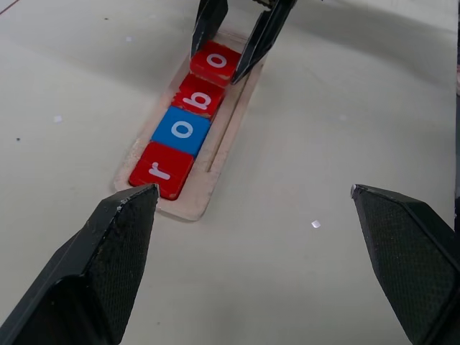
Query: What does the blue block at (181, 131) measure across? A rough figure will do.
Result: Roughly 3 cm.
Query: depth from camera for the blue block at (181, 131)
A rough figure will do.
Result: Approximately 19 cm.
